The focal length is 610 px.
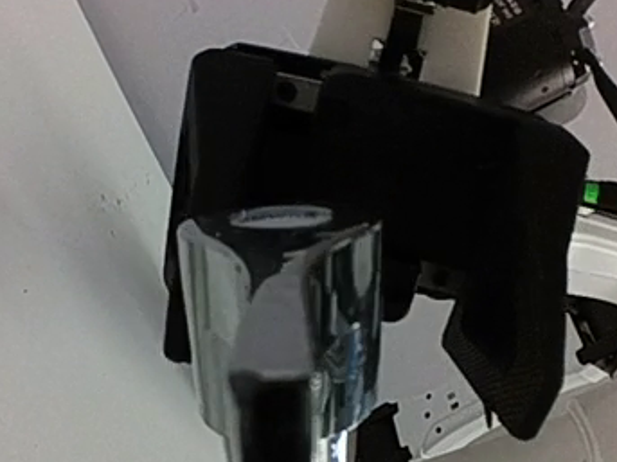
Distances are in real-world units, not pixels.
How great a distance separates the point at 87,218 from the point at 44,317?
0.119m

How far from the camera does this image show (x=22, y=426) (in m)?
0.304

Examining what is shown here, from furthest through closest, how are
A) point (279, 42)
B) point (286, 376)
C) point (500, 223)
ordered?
point (279, 42) > point (500, 223) > point (286, 376)

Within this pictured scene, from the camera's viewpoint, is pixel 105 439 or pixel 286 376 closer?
pixel 286 376

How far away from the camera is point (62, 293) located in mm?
392

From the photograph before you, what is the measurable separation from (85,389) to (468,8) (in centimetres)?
33.8

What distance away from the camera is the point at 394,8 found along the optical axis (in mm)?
158

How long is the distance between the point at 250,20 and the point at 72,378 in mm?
422

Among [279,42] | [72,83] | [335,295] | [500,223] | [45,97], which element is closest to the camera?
[335,295]

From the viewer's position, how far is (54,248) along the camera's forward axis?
15.93 inches

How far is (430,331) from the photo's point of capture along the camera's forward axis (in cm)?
73.0

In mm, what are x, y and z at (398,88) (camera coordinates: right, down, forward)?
(23, -36, 153)

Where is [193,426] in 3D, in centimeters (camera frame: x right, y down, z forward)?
(-9.7, 16.5, 49.3)

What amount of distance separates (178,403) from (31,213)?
199mm

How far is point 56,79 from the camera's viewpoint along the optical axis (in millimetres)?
497

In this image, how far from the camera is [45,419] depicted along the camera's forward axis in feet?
1.067

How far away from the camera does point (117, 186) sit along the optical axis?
537mm

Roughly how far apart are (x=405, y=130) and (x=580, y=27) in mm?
122

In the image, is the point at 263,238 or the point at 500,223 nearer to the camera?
the point at 263,238

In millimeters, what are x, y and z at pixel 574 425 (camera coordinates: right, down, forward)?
(88, 62, 181)

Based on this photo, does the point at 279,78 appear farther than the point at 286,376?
Yes

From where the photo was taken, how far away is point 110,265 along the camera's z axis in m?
0.470

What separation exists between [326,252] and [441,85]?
0.372ft
